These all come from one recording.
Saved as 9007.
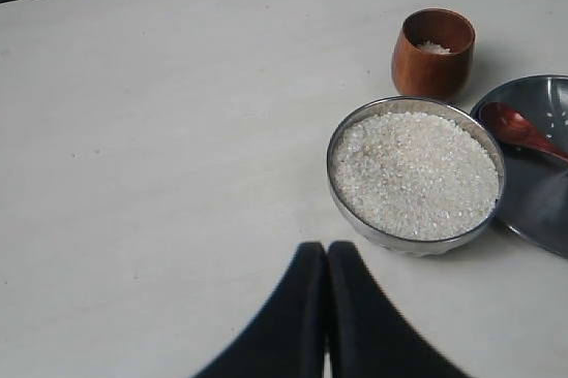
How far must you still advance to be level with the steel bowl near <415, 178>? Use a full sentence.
Only counting the approach direction, the steel bowl near <415, 178> is forward of the fingertip plane by 27.6 cm.
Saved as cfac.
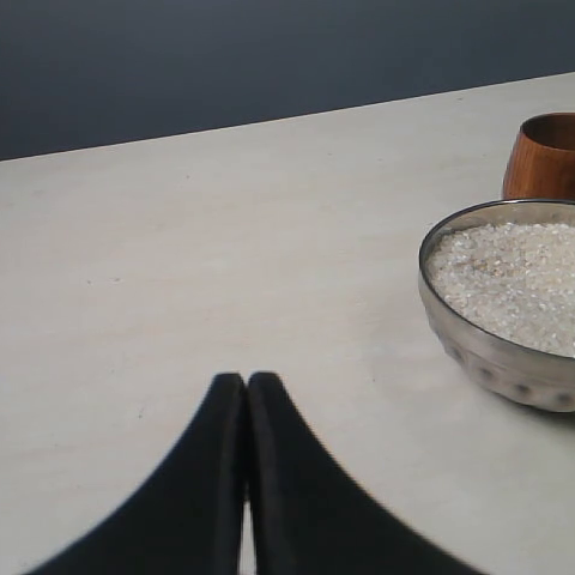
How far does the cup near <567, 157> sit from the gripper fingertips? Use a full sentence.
Distance from the claw tips to the cup near <567, 157> is estimated at 34.5 cm.
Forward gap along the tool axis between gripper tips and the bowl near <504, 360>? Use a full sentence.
Measured along the approach axis, the fingertips are short of the bowl near <504, 360> by 13.9 cm.
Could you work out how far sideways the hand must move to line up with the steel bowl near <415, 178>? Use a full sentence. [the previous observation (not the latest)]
For the fingers to line up with the steel bowl near <415, 178>, the hand should shift 7.6 cm right.
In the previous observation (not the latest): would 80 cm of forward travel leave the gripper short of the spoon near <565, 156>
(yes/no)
No.
